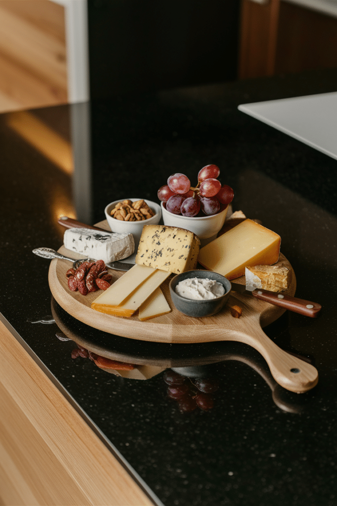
Range to the blue veined cheese located at (99, 244) in centimetres? A rough figure will do.
Estimated at 92 centimetres.
The pale sliced cheese wedge located at (131, 298): how wide in centimetres? A rough figure will do.
Around 4 centimetres across.
The blue veined cheese located at (99, 244) length in centimetres? A rough figure will do.
My estimate is 8 centimetres.
How wide do my fingers need to spread to hold the white bowl of grape located at (196, 203) in centimetres? A rough figure will do.
About 8 centimetres, judging by the image.
